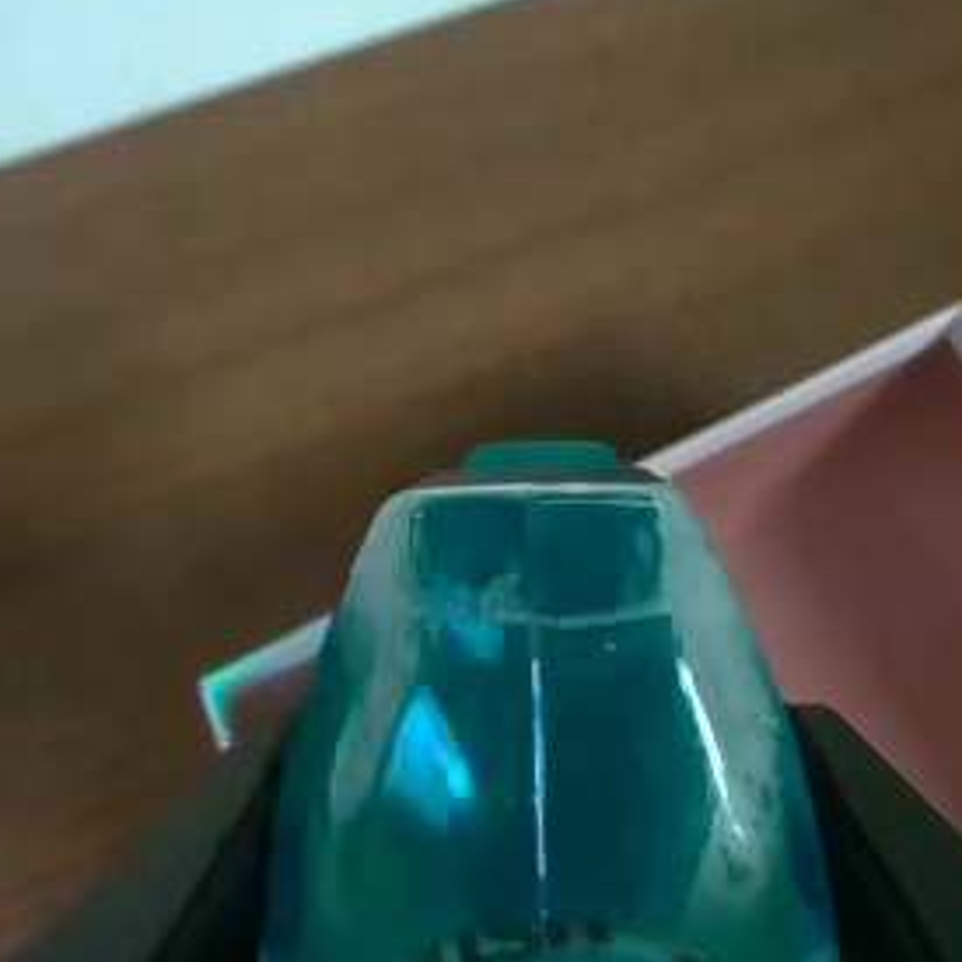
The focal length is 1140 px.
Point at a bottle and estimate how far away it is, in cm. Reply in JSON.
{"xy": [547, 820], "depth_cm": 6.6}
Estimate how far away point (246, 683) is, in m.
0.227
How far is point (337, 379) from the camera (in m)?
0.365
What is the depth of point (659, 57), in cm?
43.6
